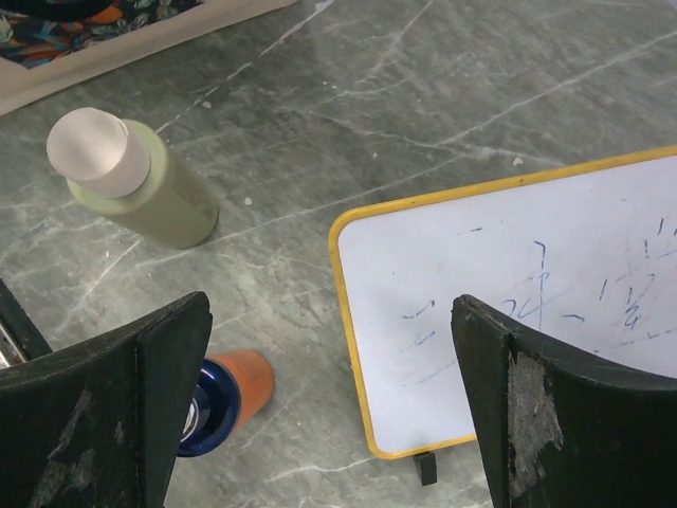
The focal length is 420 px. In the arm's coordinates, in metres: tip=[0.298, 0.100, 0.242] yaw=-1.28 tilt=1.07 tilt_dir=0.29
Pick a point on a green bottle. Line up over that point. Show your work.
Green bottle: pixel (143, 180)
Where the gripper would land: (342, 313)
Gap right in the image: about -0.131 m
Gap up in the image: about 0.085 m
Image right, in the arm's axes = (cos(yaw), sin(yaw)) = (cos(-1.28), sin(-1.28)) = (0.287, -0.958)
Image up, in the arm's axes = (-sin(yaw), cos(yaw)) = (0.958, 0.287)
Move = gap right * image right + gap up * image up = -0.131 * (0.287, -0.958) + 0.085 * (0.958, 0.287) = (0.044, 0.150) m
Goal = tip + move = (0.298, 0.100) + (0.044, 0.150) = (0.342, 0.250) m
Length of the move = sqrt(0.044^2 + 0.150^2) = 0.156 m
Already lined up (within 0.02 m)? 0.156 >= 0.02, so no
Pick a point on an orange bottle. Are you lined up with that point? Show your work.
Orange bottle: pixel (227, 397)
Where the gripper would land: (342, 313)
Gap right in the image: about -0.066 m
Gap up in the image: about -0.049 m
Image right, in the arm's axes = (cos(yaw), sin(yaw)) = (cos(-1.28), sin(-1.28)) = (0.287, -0.958)
Image up, in the arm's axes = (-sin(yaw), cos(yaw)) = (0.958, 0.287)
Move = gap right * image right + gap up * image up = -0.066 * (0.287, -0.958) + (-0.049) * (0.958, 0.287) = (-0.066, 0.049) m
Goal = tip + move = (0.298, 0.100) + (-0.066, 0.049) = (0.232, 0.149) m
Length of the move = sqrt((-0.066)^2 + 0.049^2) = 0.082 m
Lined up (within 0.02 m)? 0.082 >= 0.02, so no
